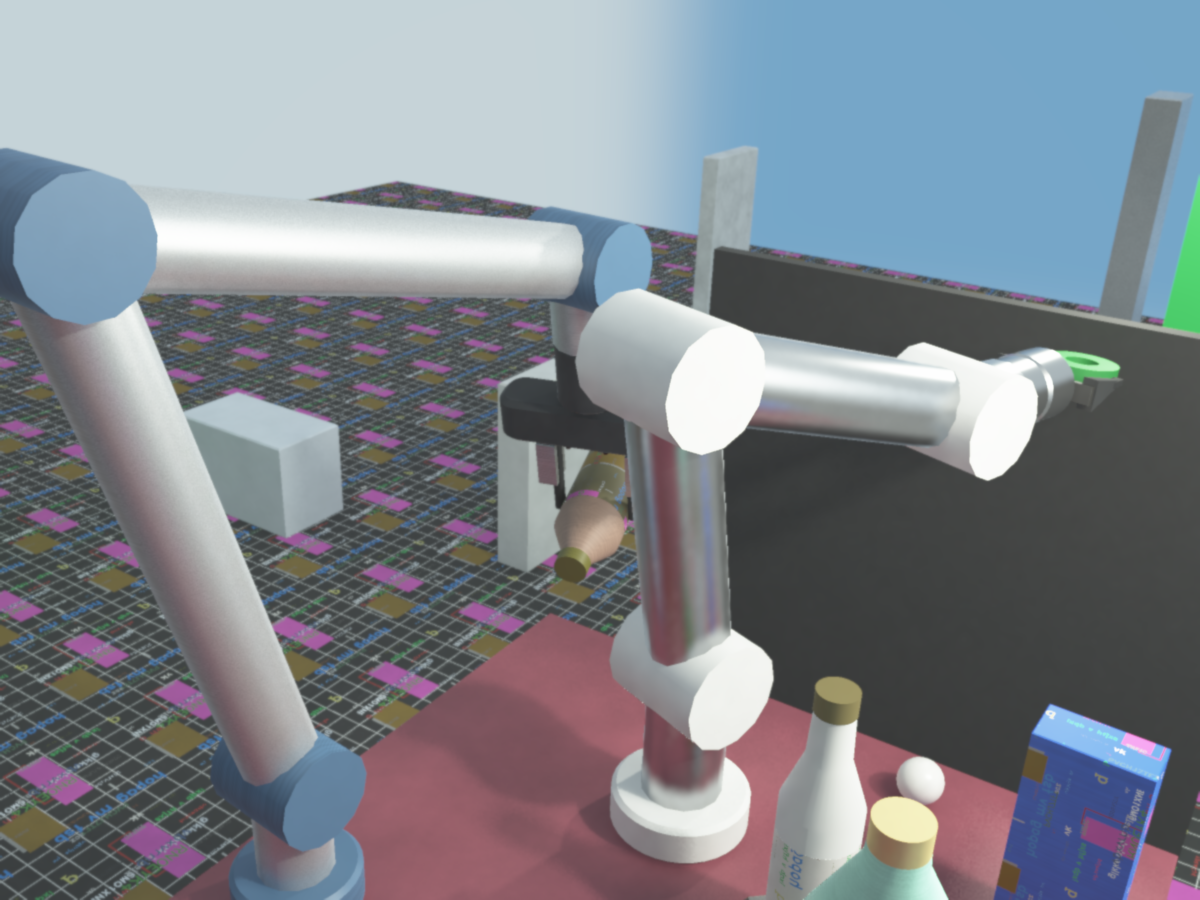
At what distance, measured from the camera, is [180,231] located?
1.994 feet

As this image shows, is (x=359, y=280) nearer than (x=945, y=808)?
Yes

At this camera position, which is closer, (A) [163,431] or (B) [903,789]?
(A) [163,431]

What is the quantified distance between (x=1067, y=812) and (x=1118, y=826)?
33mm

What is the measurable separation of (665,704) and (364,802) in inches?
11.35

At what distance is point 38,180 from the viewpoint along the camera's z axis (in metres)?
0.539

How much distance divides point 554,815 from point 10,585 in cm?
206.6

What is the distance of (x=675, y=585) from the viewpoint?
2.743 feet

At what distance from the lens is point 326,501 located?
2.922 metres

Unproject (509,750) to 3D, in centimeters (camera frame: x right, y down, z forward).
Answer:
(-8.2, 27.2, 104.8)

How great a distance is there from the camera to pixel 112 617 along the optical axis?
248.8cm

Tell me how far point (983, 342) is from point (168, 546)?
35.82 inches

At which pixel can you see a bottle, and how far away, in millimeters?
(591, 516), 1018 millimeters

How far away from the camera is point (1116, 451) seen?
122.1cm

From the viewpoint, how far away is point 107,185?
0.557 meters

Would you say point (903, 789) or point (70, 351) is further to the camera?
point (903, 789)

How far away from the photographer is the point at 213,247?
2.046ft

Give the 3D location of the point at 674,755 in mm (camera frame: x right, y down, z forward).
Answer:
(59, 241, 912)
